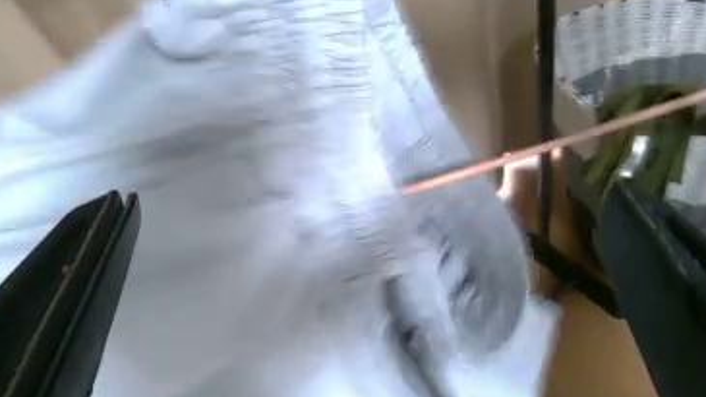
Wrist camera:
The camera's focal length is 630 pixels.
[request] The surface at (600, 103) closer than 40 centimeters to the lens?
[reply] No
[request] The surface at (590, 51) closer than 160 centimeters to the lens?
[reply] Yes
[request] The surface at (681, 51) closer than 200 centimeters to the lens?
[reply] Yes
